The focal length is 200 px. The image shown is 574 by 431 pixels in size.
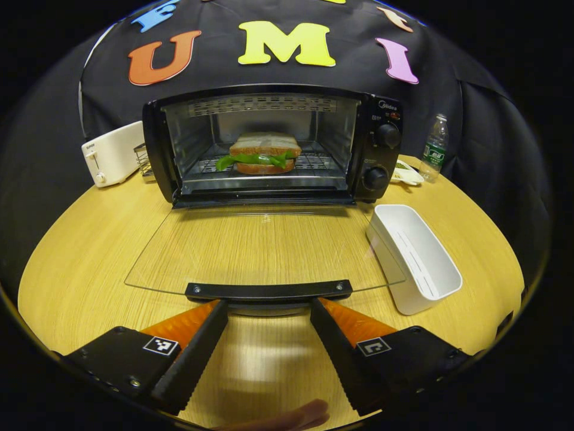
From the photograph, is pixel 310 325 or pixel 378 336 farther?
pixel 310 325

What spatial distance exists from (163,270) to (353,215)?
26.6 cm

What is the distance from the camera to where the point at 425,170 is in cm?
37.3

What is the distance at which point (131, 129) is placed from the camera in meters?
0.33

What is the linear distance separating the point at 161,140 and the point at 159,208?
0.454 feet

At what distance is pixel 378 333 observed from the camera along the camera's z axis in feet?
0.26

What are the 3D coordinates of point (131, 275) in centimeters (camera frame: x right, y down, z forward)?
(-18.4, 8.1, 16.0)

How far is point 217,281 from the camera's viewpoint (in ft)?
0.57

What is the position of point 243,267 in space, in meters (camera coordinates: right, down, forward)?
(-0.045, 0.063, 0.191)

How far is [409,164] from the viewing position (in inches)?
18.63

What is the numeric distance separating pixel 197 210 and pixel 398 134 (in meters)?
0.31

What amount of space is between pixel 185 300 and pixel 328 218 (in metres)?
0.21

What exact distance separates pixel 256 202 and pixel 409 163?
50.4 cm

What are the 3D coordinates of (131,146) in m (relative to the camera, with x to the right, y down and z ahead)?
(-0.408, -0.215, 0.351)

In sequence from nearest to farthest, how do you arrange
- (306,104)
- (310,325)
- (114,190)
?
(310,325) → (306,104) → (114,190)

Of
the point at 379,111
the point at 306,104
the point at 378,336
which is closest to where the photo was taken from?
the point at 378,336

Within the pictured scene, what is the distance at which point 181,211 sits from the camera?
0.863ft

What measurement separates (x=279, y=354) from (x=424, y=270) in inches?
7.30

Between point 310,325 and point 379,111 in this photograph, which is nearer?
point 310,325

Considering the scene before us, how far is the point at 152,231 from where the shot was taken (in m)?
0.22

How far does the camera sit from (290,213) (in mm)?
270

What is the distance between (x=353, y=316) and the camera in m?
0.10

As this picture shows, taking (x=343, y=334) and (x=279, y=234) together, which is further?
(x=279, y=234)
